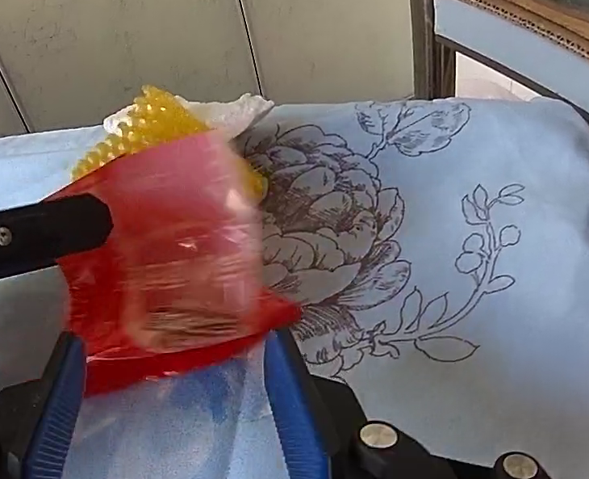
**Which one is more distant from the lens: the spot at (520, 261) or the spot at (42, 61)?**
The spot at (42, 61)

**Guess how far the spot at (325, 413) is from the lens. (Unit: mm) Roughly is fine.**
89 mm

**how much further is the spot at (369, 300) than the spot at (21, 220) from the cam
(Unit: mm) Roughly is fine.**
54 mm

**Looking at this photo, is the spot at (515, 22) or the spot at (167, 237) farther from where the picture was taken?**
The spot at (515, 22)

